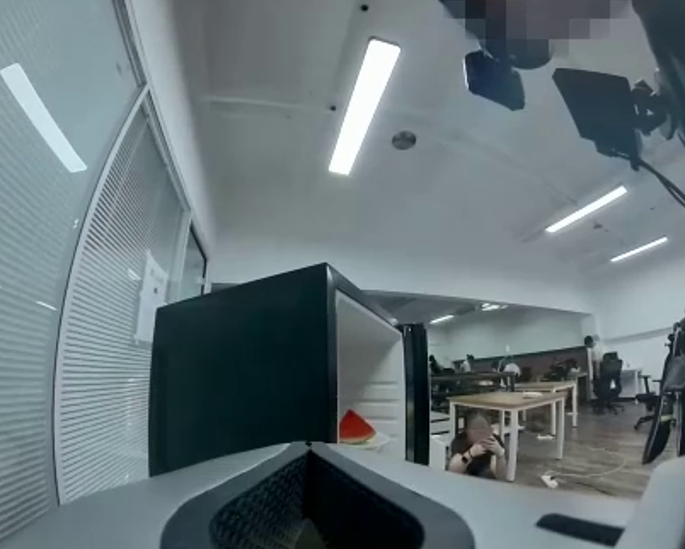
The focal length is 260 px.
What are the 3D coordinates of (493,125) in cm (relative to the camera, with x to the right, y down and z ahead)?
(165.7, -165.6, 256.4)

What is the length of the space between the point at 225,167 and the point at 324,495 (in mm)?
3215

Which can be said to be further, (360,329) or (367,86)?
(367,86)

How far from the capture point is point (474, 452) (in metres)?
1.297

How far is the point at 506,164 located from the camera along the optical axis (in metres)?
3.010

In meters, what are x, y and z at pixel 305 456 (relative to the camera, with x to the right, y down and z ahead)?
(-0.013, 0.071, 0.086)

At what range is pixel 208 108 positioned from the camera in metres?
2.039

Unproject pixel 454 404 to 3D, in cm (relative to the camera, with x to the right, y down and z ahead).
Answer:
(138.1, 150.2, 276.6)

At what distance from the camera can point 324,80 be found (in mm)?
2097

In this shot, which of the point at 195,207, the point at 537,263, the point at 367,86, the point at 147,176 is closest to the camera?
the point at 147,176

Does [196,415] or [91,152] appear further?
[91,152]

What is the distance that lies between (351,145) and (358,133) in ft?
0.446

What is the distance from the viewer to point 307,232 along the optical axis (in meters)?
3.249

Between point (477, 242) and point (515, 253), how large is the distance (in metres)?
0.873

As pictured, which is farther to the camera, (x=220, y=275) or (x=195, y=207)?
(x=220, y=275)

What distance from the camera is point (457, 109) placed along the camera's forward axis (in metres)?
2.434

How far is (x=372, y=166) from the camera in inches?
118.71

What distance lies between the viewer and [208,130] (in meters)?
2.153

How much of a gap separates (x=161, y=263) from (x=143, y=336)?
19.55 inches

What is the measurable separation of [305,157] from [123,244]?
2.271 metres

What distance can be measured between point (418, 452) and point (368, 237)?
10.177 feet

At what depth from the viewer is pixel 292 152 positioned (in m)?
2.708

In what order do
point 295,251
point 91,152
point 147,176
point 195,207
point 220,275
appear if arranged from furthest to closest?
1. point 295,251
2. point 220,275
3. point 195,207
4. point 147,176
5. point 91,152
